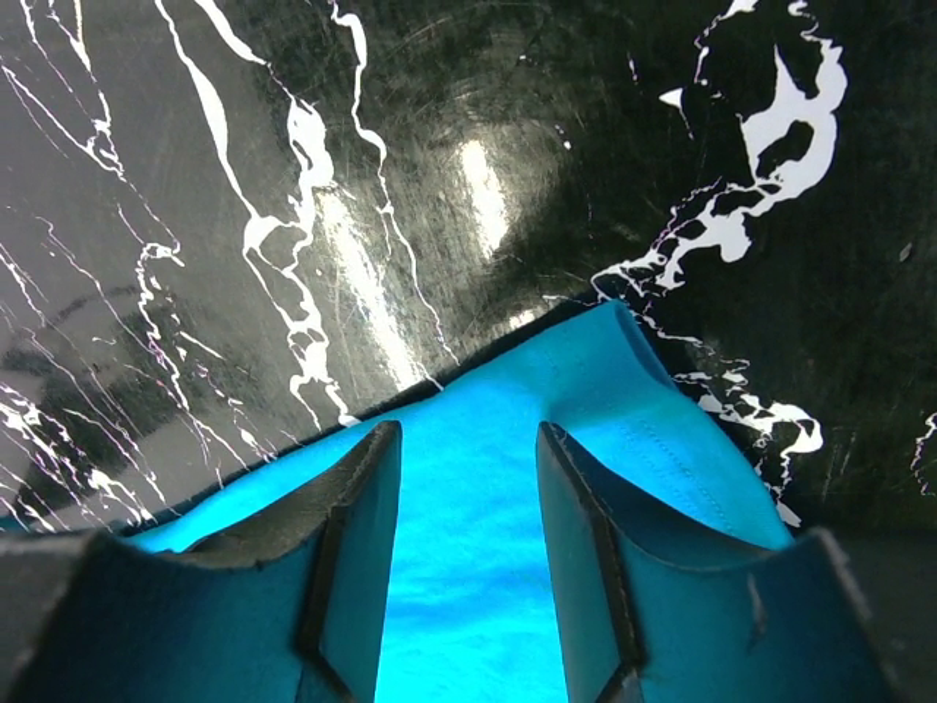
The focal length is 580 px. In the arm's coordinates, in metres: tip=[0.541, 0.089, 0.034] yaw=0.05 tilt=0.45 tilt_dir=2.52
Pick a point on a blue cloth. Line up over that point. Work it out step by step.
Blue cloth: pixel (470, 630)
Where the gripper would land: (489, 393)
Error right in the image ≈ -0.010 m
Error up in the image ≈ -0.137 m
Image right, in the arm's axes = (cos(yaw), sin(yaw)) = (cos(0.05), sin(0.05)) = (0.999, 0.050)
Image up, in the arm's axes = (-sin(yaw), cos(yaw)) = (-0.050, 0.999)
Move = error right × image right + error up × image up = -0.010 × (0.999, 0.050) + (-0.137) × (-0.050, 0.999) = (-0.003, -0.137) m
Target = tip + move = (0.541, 0.089) + (-0.003, -0.137) = (0.538, -0.048) m
Length of the move = √((-0.003)² + (-0.137)²) = 0.137 m
Lined up before moving (within 0.02 m)? 0.137 ≥ 0.02, so no
